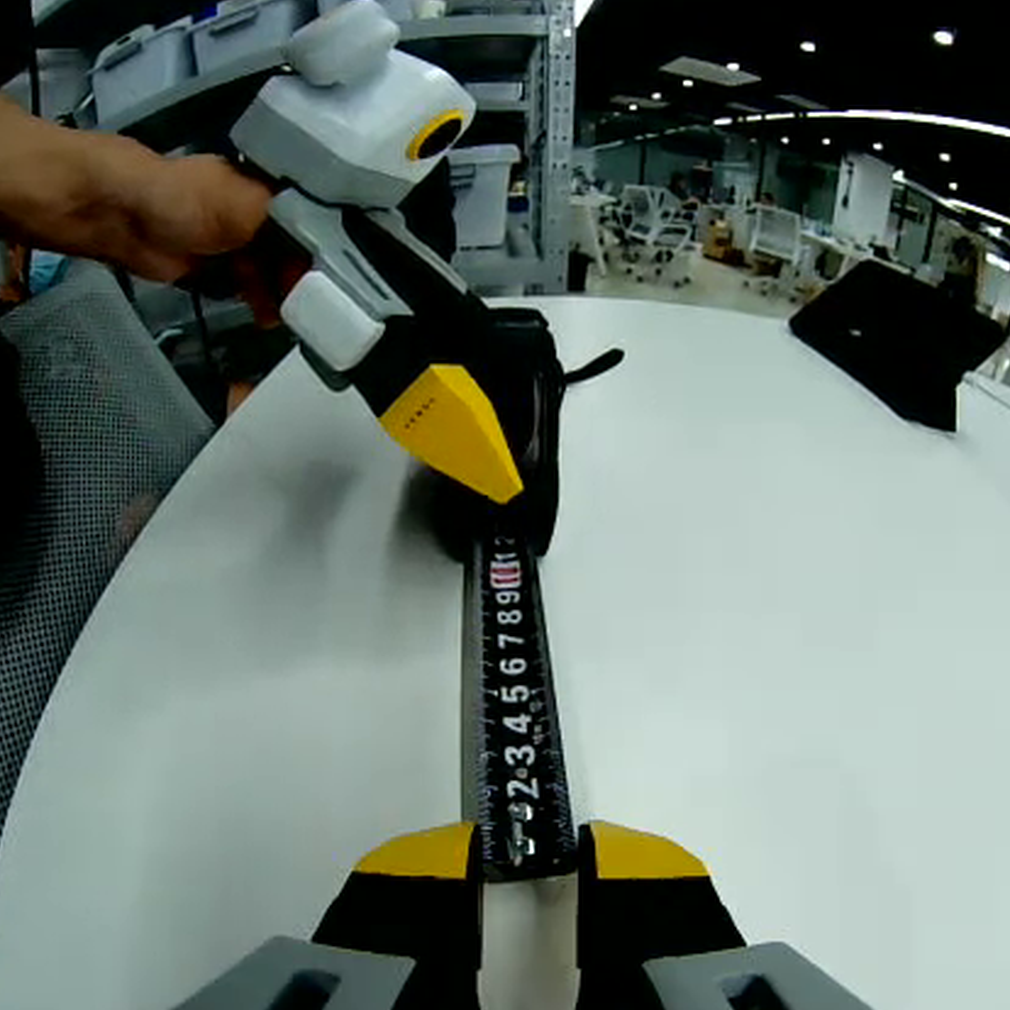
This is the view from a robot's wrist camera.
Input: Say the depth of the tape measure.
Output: Roughly 11.3 cm
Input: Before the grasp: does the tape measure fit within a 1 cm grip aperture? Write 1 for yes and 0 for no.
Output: 0
